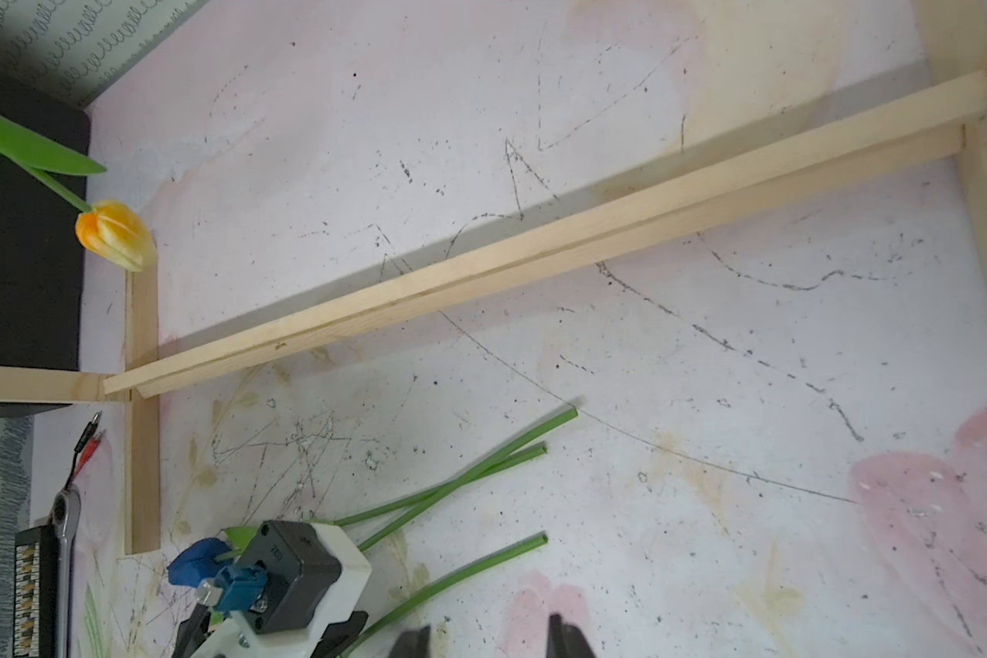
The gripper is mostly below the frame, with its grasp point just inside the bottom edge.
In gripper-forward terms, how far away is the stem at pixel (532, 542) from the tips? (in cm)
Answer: 15.1
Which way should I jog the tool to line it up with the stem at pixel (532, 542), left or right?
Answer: right
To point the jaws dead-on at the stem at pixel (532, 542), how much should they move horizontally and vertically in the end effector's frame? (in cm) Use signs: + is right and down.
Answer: (2.6, 12.2)
